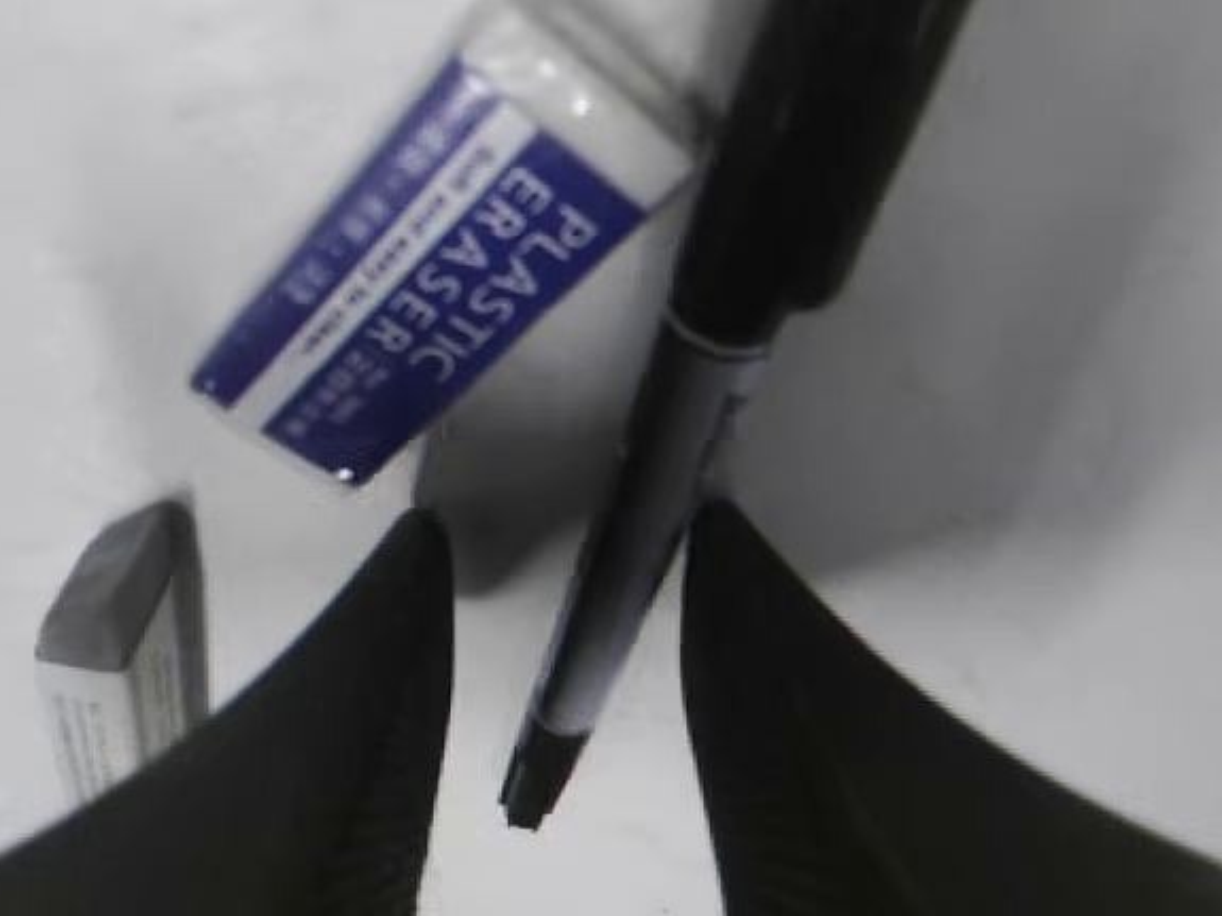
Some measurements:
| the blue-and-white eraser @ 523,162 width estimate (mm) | 20 |
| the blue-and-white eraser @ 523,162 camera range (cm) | 8 |
